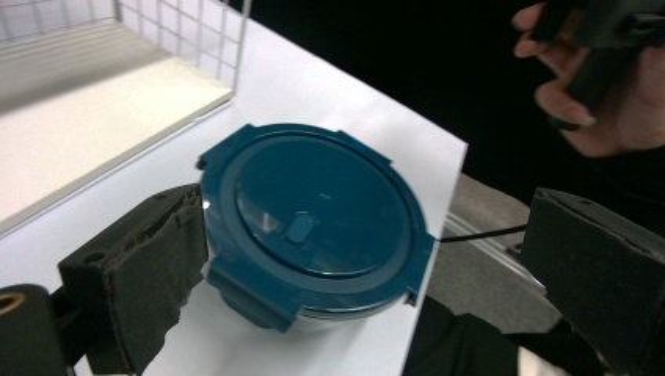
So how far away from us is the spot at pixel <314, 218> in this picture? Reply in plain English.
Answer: The estimated depth of the spot at pixel <314, 218> from the camera is 19.7 cm.
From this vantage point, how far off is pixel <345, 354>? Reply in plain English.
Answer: Pixel <345, 354> appears at a camera distance of 22.0 cm.
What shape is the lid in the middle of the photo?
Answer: The lid is round, with flaps around its edge.
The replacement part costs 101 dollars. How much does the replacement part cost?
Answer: The replacement part costs 101 dollars.
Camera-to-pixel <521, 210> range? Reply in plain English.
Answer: The estimated depth of pixel <521, 210> from the camera is 144.4 cm.
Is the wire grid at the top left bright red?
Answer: No, the wire grid is white or light grey, not bright red.
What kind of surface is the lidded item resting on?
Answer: It is resting on a smooth white tabletop.
